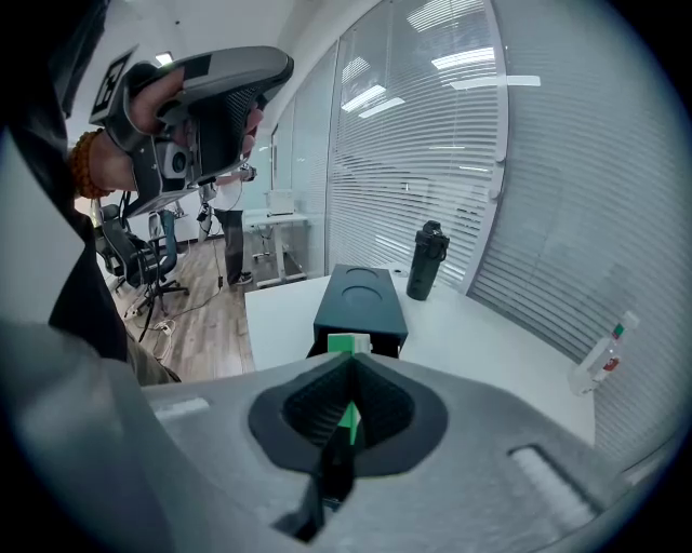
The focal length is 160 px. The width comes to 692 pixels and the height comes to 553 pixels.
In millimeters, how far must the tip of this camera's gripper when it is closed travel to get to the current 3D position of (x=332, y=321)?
139

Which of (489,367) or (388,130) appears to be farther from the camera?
(388,130)

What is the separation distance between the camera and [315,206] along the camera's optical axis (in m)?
1.394

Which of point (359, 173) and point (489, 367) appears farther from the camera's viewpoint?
point (359, 173)

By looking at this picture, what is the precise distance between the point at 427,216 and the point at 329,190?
84.0 centimetres

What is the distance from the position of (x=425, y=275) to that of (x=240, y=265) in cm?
186.7

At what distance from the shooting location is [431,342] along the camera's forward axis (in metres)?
0.293

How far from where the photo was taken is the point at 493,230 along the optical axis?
39.0 centimetres

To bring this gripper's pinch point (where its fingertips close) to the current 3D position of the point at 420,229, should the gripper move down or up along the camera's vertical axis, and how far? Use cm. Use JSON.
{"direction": "up", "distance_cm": 23.1}

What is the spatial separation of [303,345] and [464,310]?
418mm

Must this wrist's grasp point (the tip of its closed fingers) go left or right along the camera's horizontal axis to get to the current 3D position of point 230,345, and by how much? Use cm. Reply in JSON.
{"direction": "left", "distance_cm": 82.5}

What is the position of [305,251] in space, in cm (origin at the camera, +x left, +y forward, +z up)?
(48.4, 181.0, 25.0)

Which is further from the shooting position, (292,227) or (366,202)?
(292,227)

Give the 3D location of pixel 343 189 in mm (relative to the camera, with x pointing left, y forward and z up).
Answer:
(32, 1020, 558)

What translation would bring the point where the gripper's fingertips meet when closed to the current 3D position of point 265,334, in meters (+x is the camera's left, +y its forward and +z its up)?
(0.151, 0.176, -0.064)

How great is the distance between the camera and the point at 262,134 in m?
2.820

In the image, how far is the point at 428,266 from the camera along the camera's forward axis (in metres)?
0.376

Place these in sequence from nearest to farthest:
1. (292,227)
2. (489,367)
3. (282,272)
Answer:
(489,367)
(282,272)
(292,227)

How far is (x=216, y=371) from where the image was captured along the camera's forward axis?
0.766 meters

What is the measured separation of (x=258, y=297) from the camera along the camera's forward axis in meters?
0.377

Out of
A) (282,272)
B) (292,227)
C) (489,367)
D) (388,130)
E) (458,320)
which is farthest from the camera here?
(292,227)

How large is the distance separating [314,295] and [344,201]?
822 mm

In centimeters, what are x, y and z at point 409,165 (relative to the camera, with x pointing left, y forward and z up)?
(-25.7, 59.3, 45.2)

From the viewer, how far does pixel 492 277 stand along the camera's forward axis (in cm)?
41.4

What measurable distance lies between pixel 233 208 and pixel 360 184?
1.267 m

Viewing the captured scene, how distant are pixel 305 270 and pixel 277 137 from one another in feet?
8.823

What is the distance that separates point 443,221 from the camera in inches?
21.00
